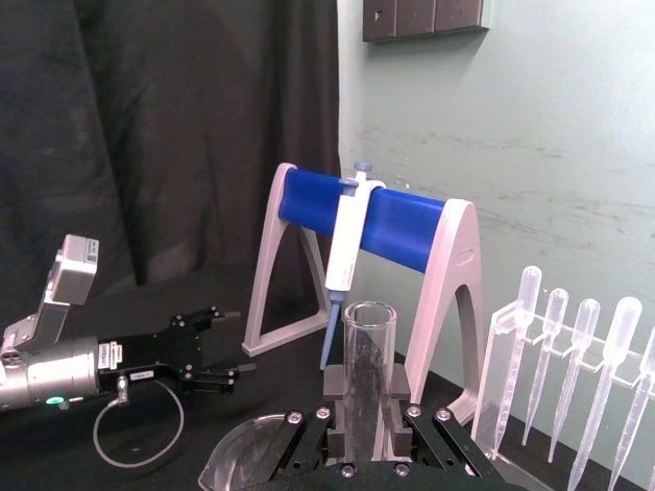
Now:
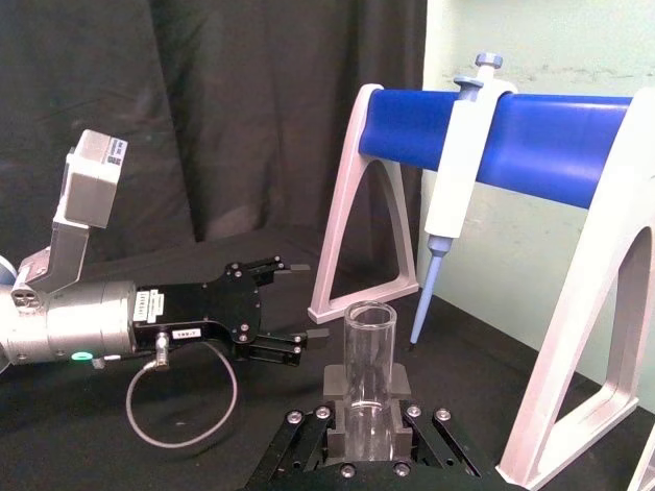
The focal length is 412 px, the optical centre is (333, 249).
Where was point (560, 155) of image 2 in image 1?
[409, 236]
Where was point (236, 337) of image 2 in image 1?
[182, 375]
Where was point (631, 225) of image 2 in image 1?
[450, 284]
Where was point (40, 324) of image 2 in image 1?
[22, 378]
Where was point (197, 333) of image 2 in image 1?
[150, 374]
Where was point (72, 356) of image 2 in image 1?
[47, 400]
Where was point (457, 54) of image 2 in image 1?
[365, 117]
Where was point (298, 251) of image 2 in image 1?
[234, 291]
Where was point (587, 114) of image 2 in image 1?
[422, 210]
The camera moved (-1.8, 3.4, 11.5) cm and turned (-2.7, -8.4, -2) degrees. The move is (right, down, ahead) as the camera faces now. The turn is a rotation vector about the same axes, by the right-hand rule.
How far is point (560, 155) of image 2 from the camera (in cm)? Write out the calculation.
Match in image 1: (409, 236)
Lens distortion: small
Corrected for the turn = (409, 236) rotated by (2.7, 8.4, 2) degrees = (475, 219)
Shift in x = 475 - 560 = -85 px
Pixels from centre = 475 - 333 = 142 px
Depth = (focal length * move right - pixels from centre * move ahead) / shift = (412 * (-1.8) - 142 * 11.5) / (-85) = (-741.6 - 1633) / (-85) = -2374.6 / (-85) = 27.9 cm
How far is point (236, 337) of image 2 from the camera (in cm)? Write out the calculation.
Match in image 1: (182, 375)
Lens distortion: small
Corrected for the turn = (182, 375) rotated by (2.7, 8.4, 2) degrees = (245, 345)
Shift in x = 245 - 236 = 9 px, too small to triangulate
Depth by eye ~ 31.3 cm
